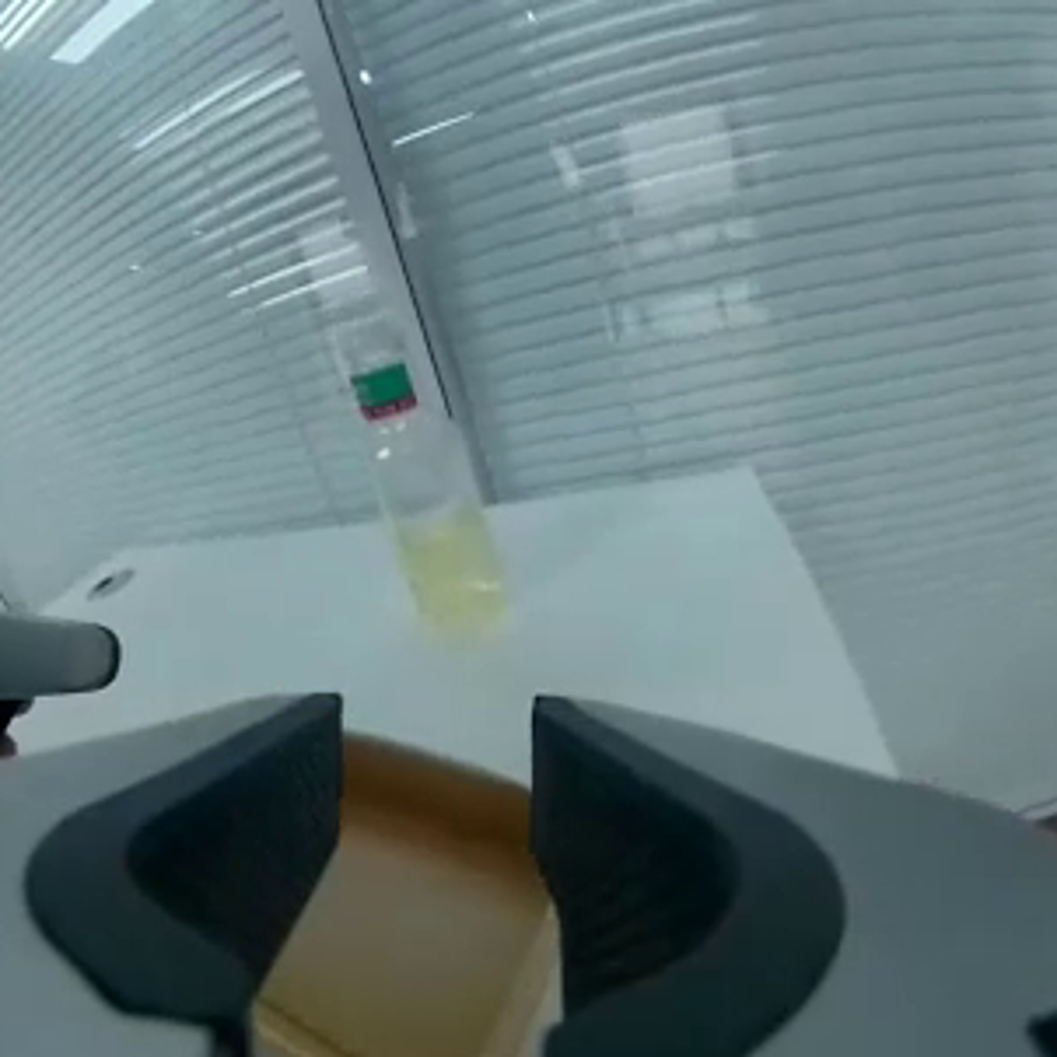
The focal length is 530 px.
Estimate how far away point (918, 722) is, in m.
0.485
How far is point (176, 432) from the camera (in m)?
0.610
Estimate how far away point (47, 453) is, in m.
0.700
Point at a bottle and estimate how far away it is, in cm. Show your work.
Position in the image: (432, 509)
Opposite edges: (379, 496), (465, 466)
Span in pixels = sqrt((465 - 379)^2 + (496 - 466)^2) = 91 px
Real span: about 5.4 cm
Distance from the camera = focal length * real span / span in pixels = 530 * 5.4 / 91 = 31.5 cm
